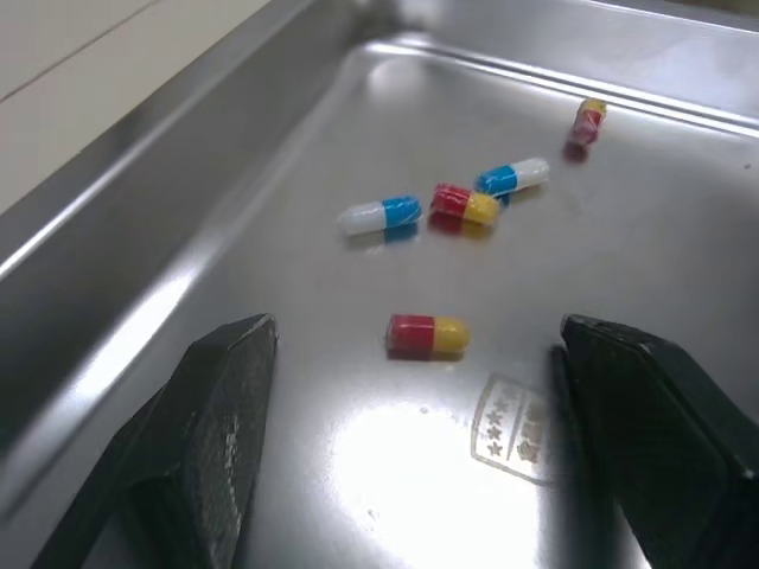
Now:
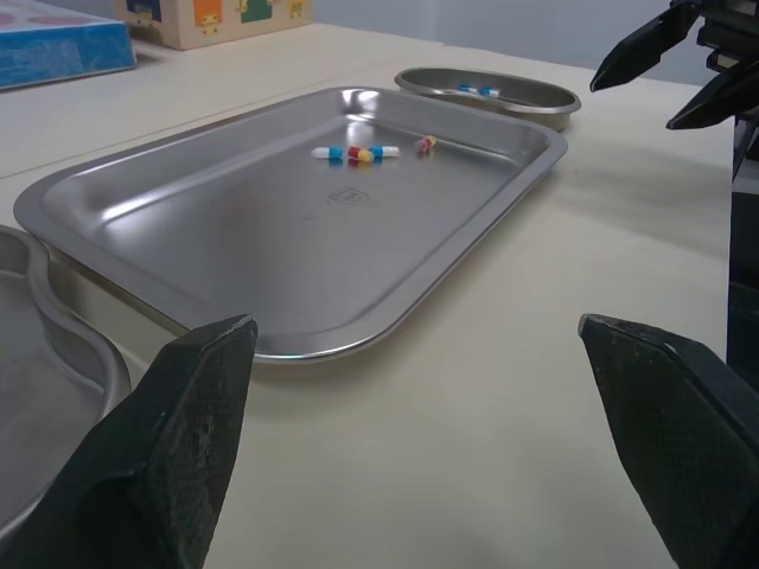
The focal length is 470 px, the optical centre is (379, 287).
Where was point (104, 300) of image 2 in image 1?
out of view
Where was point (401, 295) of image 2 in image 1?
out of view
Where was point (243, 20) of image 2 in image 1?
out of view
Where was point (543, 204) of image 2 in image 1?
out of view
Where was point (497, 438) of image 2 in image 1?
out of view
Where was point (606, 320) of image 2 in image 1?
on the gripper
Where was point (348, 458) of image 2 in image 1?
out of view
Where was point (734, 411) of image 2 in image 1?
on the gripper
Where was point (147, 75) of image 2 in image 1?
out of view
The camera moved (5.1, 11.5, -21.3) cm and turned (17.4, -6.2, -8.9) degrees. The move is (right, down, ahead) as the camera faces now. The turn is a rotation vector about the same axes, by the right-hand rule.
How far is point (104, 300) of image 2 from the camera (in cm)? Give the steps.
In image 1: out of view, so can't triangulate
Depth ≈ 19.2 cm
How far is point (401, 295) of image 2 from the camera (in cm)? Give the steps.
In image 1: out of view, so can't triangulate
Depth ≈ 16.9 cm
